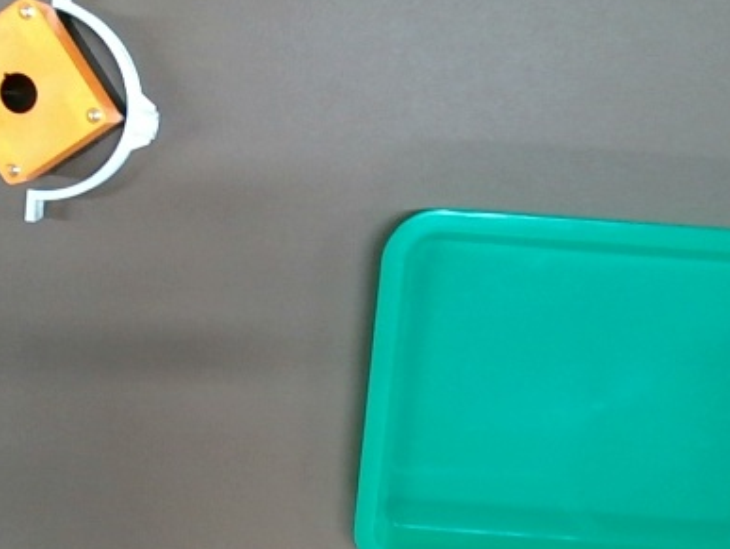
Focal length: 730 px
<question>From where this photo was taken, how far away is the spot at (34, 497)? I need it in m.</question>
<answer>0.515 m</answer>
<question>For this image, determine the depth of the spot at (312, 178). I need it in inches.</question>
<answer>19.0 in</answer>
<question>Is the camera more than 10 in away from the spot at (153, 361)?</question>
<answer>yes</answer>
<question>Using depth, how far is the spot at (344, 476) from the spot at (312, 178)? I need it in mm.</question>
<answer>216 mm</answer>
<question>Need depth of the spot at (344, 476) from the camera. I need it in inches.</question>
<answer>20.8 in</answer>
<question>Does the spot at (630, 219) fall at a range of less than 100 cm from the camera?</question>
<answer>yes</answer>
